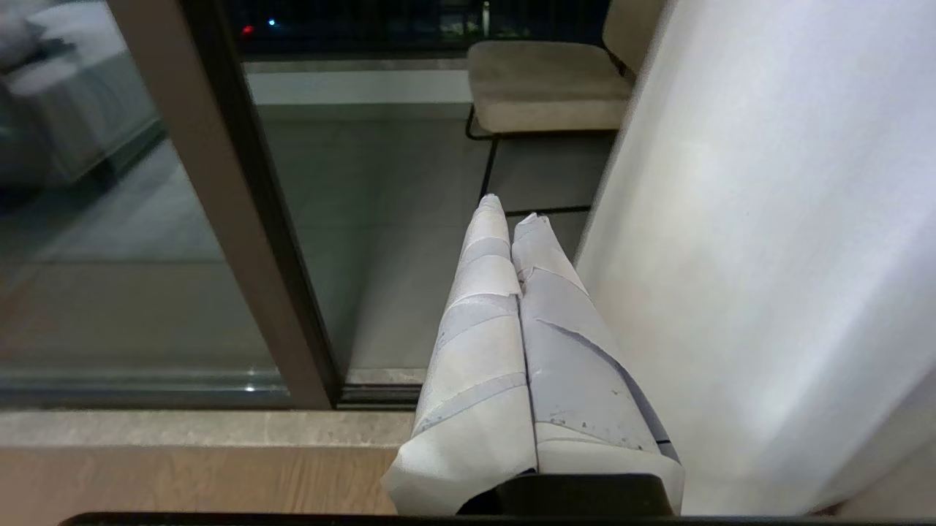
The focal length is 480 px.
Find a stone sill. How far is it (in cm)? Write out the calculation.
Position in the image: (183, 427)
Edges: (206, 410), (206, 447)
Span in pixels = 447 − 410 = 37 px
Actual span ≈ 8.2 cm
Depth = focal length × actual span ÷ span in pixels = 480 × 8.2 ÷ 37 = 106.4 cm
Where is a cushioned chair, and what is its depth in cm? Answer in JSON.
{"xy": [544, 88], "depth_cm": 150.7}
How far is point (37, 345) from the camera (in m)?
1.248
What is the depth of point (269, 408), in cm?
108.1
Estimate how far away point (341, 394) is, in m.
1.134
